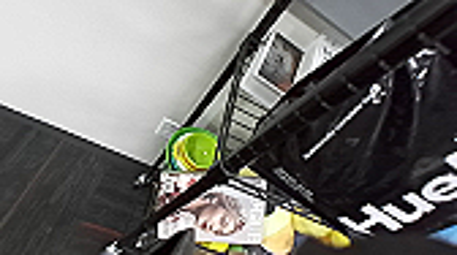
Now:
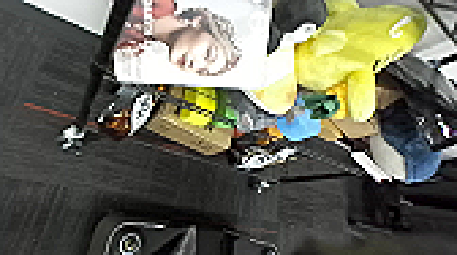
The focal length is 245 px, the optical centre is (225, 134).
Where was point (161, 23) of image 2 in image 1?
[192, 201]
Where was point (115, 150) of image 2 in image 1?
out of view
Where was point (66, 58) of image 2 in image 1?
[116, 180]
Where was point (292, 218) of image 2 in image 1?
out of view
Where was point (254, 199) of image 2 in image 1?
out of view
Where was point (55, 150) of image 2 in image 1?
out of view
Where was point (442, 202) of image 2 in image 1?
out of view
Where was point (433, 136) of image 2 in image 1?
out of view
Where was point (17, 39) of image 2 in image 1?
[84, 168]
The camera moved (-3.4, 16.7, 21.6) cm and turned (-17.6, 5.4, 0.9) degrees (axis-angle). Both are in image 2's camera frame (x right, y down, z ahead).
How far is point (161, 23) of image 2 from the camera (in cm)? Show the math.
Match in image 1: (192, 201)
Lens distortion: small
With the camera's turn undone = (192, 201) rotated by (17.6, -5.4, -0.9) degrees = (170, 125)
Disparity in y = 125 - 23 = 102 px
Pixels from centre = 125 - 134 = -9 px
Depth = (focal length × move down - pixels from centre × move ahead) / disparity = (245 × 16.7 - (-9) × 21.6) / 102 = (4091.5 - (-194.4)) / 102 = 4285.9 / 102 = 42.0 cm
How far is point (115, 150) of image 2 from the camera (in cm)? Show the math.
Match in image 1: out of view, so can't triangulate
Estimated depth ≈ 96.7 cm
